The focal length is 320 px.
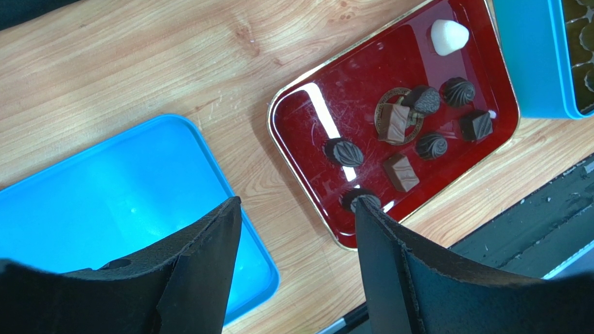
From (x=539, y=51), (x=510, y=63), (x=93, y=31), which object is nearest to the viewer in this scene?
(x=93, y=31)

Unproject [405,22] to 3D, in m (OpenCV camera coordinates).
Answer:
(0.100, -0.133, 0.288)

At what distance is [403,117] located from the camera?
0.956ft

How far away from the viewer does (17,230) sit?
0.230 m

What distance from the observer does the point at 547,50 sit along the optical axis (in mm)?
290

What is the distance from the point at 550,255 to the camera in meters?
0.401

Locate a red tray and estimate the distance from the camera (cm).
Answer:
(298, 114), 27.5 cm

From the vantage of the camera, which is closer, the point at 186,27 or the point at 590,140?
the point at 186,27

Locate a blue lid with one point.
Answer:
(94, 202)

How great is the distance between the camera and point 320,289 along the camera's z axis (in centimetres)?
31.5

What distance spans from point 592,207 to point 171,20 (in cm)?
54.1

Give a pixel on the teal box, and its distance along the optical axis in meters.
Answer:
(532, 56), 0.304 meters

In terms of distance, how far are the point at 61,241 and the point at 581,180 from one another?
0.570 meters

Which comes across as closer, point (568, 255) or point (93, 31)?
point (93, 31)

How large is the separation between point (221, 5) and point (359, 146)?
16.7cm

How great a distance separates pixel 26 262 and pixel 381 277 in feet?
0.881

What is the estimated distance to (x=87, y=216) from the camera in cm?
24.1

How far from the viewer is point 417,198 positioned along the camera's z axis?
0.320 metres

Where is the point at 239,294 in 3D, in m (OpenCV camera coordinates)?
(-0.052, 0.117, 0.288)

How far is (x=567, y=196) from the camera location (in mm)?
395
